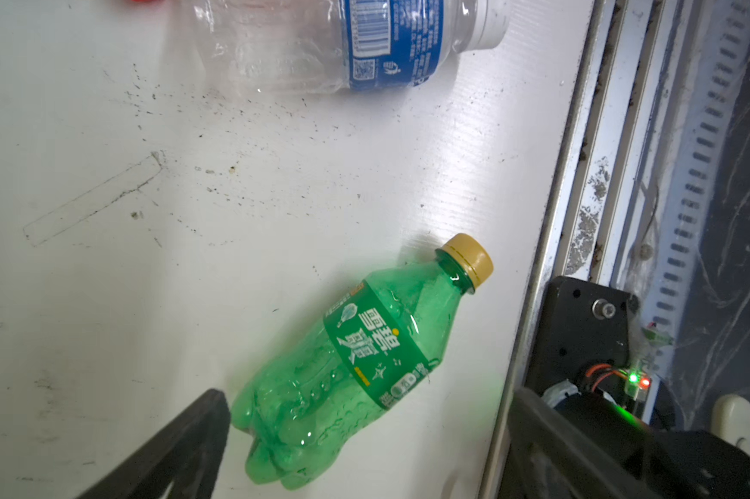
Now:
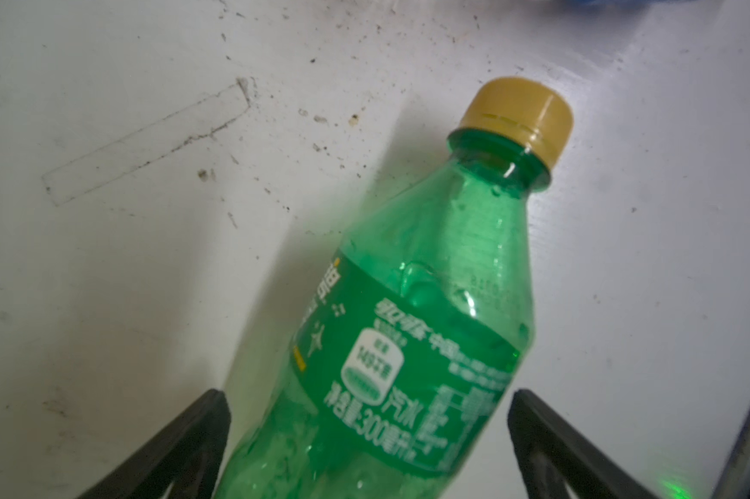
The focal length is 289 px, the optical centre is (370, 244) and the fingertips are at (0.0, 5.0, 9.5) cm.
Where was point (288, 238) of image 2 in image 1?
[197, 250]
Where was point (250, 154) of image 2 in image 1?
[165, 198]
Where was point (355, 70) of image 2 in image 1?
[229, 139]
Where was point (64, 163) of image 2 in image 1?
[37, 218]
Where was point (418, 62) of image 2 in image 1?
[270, 130]
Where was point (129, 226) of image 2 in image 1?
[87, 254]
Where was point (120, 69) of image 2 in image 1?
[70, 153]
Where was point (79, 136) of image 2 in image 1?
[46, 199]
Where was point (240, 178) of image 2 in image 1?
[160, 214]
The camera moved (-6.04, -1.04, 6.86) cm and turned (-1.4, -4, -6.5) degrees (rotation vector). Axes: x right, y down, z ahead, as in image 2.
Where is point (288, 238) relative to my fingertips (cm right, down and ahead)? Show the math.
Match in image 1: (197, 250)
Lens distortion: small
Without the rotation = (197, 250) rotated by (1.4, 4, 6.5) degrees = (224, 225)
Parallax in x = 224 - 288 = -64 px
Pixels from centre = 224 - 370 = -146 px
Depth = (focal length * move right - pixels from centre * move ahead) / parallax = (289 * (-6.04) - (-146) * 6.86) / (-64) = (-1745.56 - (-1001.56)) / (-64) = -744 / (-64) = 11.6 cm
Right of the camera = (x - centre x) * depth / focal length = (288 - 370) * 11.6 / 289 = -3.3 cm
Down from the camera = (y - centre y) * depth / focal length = (238 - 244) * 11.6 / 289 = -0.2 cm
From the fingertips = (right, down, depth) - fingertips = (-3.3, -0.2, 11.6) - (0.0, 5.0, 9.5) = (-3.3, -5.2, 2.1) cm
Between the fingers? no
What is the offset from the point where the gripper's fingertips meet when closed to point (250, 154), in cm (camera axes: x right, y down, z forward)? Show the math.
Match in image 1: (165, 198)
Lens distortion: small
Without the rotation = (165, 198) rotated by (1.4, 4, 6.5) degrees = (200, 172)
Parallax in x = 200 - 250 = -50 px
Pixels from centre = 200 - 370 = -170 px
Depth = (focal length * move right - pixels from centre * move ahead) / parallax = (289 * (-6.04) - (-170) * 6.86) / (-50) = (-1745.56 - (-1166.2)) / (-50) = -579.36 / (-50) = 11.6 cm
Right of the camera ~ -4.8 cm
Down from the camera ~ -3.4 cm
From the fingertips = (right, down, depth) - fingertips = (-4.8, -3.4, 11.6) - (0.0, 5.0, 9.5) = (-4.8, -8.4, 2.1) cm
Between the fingers? no
